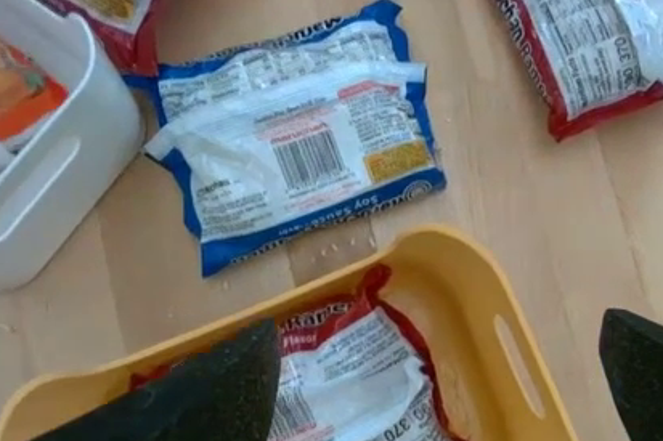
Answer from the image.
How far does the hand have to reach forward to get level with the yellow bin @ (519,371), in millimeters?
Still 99 mm.
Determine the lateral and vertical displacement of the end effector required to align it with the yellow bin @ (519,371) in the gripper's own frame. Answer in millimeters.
The alignment correction needed for the yellow bin @ (519,371) in the end effector's frame is 46 mm to the right and 71 mm down.
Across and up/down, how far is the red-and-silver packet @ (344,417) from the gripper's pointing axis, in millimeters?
Move 30 mm to the left and 91 mm down.
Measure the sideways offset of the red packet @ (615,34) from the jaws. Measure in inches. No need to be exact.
Estimate: 4 in to the right.
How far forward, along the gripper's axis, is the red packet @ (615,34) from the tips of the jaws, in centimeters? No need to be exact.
Roughly 20 cm ahead of the tips.
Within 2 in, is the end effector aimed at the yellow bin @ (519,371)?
No.
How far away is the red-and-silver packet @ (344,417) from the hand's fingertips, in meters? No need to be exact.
Distance is 0.13 m.
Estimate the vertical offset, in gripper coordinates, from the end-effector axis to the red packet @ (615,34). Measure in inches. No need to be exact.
For the arm to point straight at the red packet @ (615,34), its up/down shift in gripper coordinates is 3 in up.
